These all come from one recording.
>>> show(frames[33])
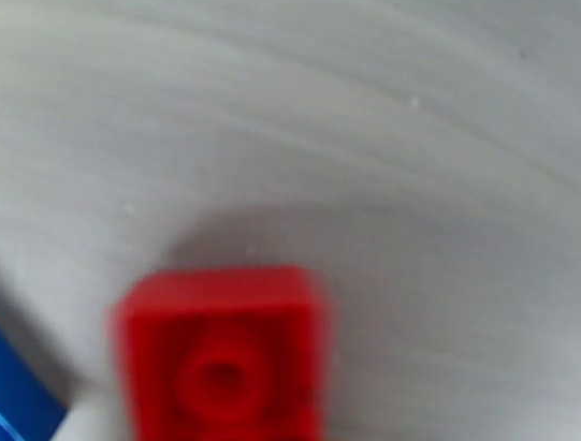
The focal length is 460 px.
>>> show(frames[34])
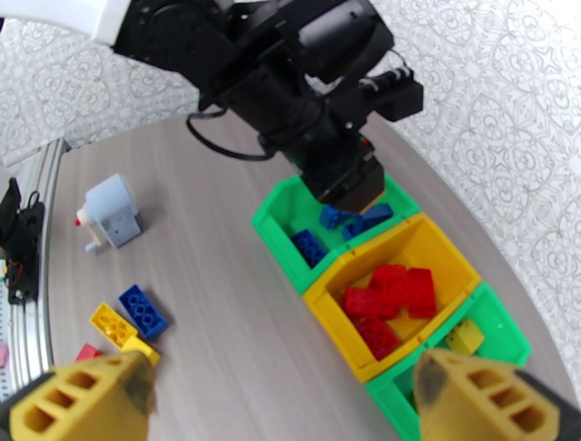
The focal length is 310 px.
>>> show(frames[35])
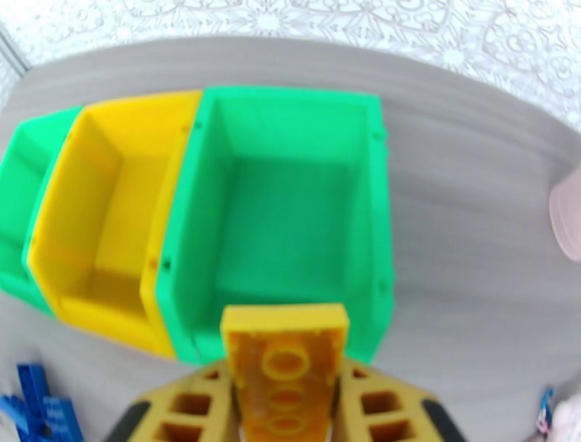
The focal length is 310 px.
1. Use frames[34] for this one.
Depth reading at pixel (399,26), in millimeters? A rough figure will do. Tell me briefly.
Around 518mm.
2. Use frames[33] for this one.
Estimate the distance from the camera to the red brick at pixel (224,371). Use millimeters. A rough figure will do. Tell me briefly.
Estimated at 68mm.
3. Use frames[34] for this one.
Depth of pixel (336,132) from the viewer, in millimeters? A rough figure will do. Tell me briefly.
Roughly 234mm from the viewpoint.
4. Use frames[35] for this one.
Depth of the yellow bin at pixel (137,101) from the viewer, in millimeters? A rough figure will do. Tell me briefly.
196mm from the camera.
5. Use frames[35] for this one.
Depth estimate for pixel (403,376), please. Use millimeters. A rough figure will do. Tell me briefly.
That's 197mm.
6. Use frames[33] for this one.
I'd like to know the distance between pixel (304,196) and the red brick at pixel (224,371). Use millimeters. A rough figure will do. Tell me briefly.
35mm
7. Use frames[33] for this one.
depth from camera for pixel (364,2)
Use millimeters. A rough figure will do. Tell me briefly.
It's about 79mm away.
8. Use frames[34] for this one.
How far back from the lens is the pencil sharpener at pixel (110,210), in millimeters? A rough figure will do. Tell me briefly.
About 331mm from the camera.
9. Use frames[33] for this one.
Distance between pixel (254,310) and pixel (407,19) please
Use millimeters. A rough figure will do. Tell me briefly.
My estimate is 62mm.
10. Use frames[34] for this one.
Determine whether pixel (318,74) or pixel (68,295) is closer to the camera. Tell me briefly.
The nearer one is pixel (318,74).
